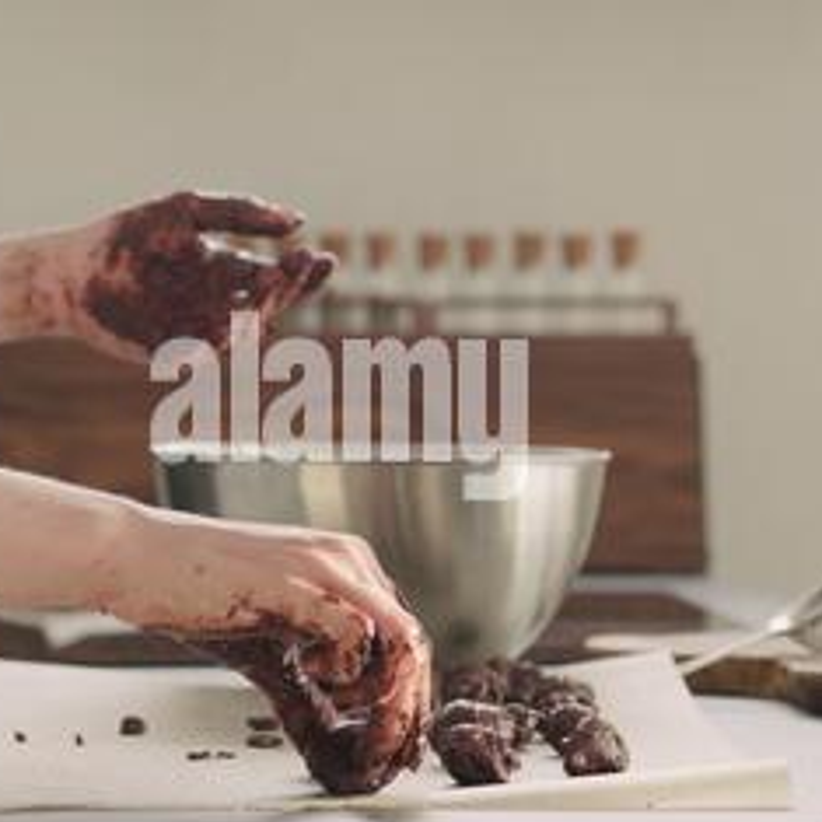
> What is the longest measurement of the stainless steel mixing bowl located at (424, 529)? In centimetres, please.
24cm
